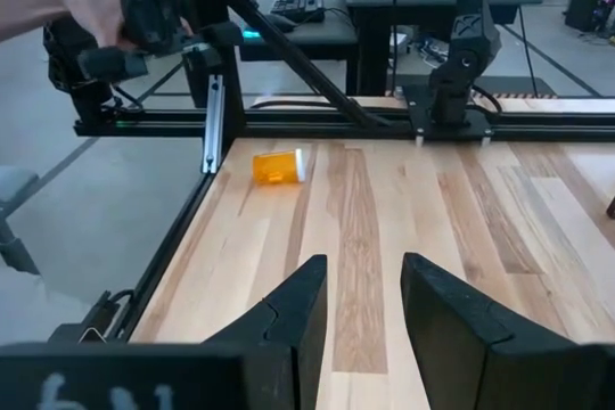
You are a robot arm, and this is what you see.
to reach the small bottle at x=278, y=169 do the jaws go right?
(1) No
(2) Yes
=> (1) No
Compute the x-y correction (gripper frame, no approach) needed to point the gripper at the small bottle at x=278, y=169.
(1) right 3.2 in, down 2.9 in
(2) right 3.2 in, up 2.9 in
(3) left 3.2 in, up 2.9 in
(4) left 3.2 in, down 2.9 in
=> (4) left 3.2 in, down 2.9 in
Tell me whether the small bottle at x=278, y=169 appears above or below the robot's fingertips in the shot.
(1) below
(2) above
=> (2) above
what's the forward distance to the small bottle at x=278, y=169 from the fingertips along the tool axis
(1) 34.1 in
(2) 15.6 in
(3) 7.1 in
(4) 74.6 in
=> (2) 15.6 in
